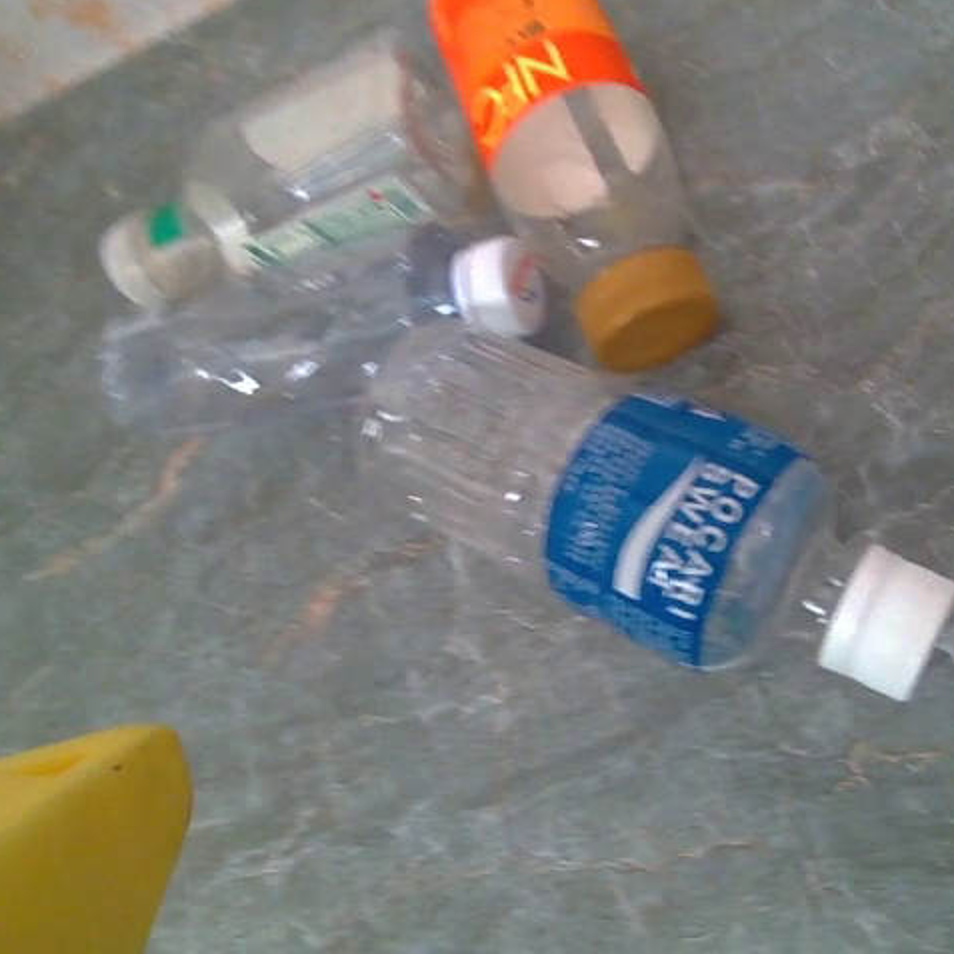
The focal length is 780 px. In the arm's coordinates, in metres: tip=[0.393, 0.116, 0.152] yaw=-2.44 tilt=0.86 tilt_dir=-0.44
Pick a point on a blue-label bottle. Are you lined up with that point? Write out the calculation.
Blue-label bottle: pixel (667, 525)
Where the gripper would land if it went straight down: (798, 736)
Offset right in the image ~ -0.013 m
Offset up in the image ~ 0.046 m
Image right, in the arm's axes = (cos(yaw), sin(yaw)) = (cos(-2.44), sin(-2.44)) = (-0.764, -0.645)
Image up, in the arm's axes = (-sin(yaw), cos(yaw)) = (0.645, -0.764)
Move = offset right * image right + offset up * image up = -0.013 * (-0.764, -0.645) + 0.046 * (0.645, -0.764) = (0.040, -0.027) m
New position = tip + move = (0.393, 0.116) + (0.040, -0.027) = (0.433, 0.089) m
Length of the move = sqrt(0.040**2 + (-0.027)**2) = 0.048 m
Lined up (within 0.02 m)? 0.048 >= 0.02, so no
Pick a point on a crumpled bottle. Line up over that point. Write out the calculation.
Crumpled bottle: pixel (287, 365)
Where the gripper would land if it went straight down: (798, 736)
Offset right in the image ~ -0.159 m
Offset up in the image ~ 0.125 m
Image right, in the arm's axes = (cos(yaw), sin(yaw)) = (cos(-2.44), sin(-2.44)) = (-0.764, -0.645)
Image up, in the arm's axes = (-sin(yaw), cos(yaw)) = (0.645, -0.764)
Move = offset right * image right + offset up * image up = -0.159 * (-0.764, -0.645) + 0.125 * (0.645, -0.764) = (0.202, 0.007) m
New position = tip + move = (0.393, 0.116) + (0.202, 0.007) = (0.595, 0.123) m
Length of the move = sqrt(0.202**2 + 0.007**2) = 0.202 m
Lined up already (within 0.02 m)? 0.202 >= 0.02, so no
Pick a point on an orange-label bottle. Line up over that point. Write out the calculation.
Orange-label bottle: pixel (557, 135)
Where the gripper would land if it went straight down: (798, 736)
Offset right in the image ~ -0.044 m
Offset up in the image ~ 0.171 m
Image right, in the arm's axes = (cos(yaw), sin(yaw)) = (cos(-2.44), sin(-2.44)) = (-0.764, -0.645)
Image up, in the arm's axes = (-sin(yaw), cos(yaw)) = (0.645, -0.764)
Move = offset right * image right + offset up * image up = -0.044 * (-0.764, -0.645) + 0.171 * (0.645, -0.764) = (0.144, -0.102) m
New position = tip + move = (0.393, 0.116) + (0.144, -0.102) = (0.537, 0.014) m
Length of the move = sqrt(0.144**2 + (-0.102)**2) = 0.176 m
Lined up already (within 0.02 m)? 0.176 >= 0.02, so no
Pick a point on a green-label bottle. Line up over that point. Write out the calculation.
Green-label bottle: pixel (269, 215)
Where the gripper would land if it went straight down: (798, 736)
Offset right in the image ~ -0.170 m
Offset up in the image ~ 0.187 m
Image right, in the arm's axes = (cos(yaw), sin(yaw)) = (cos(-2.44), sin(-2.44)) = (-0.764, -0.645)
Image up, in the arm's axes = (-sin(yaw), cos(yaw)) = (0.645, -0.764)
Move = offset right * image right + offset up * image up = -0.170 * (-0.764, -0.645) + 0.187 * (0.645, -0.764) = (0.250, -0.033) m
New position = tip + move = (0.393, 0.116) + (0.250, -0.033) = (0.643, 0.083) m
Length of the move = sqrt(0.250**2 + (-0.033)**2) = 0.252 m
Lined up already (within 0.02 m)? 0.252 >= 0.02, so no
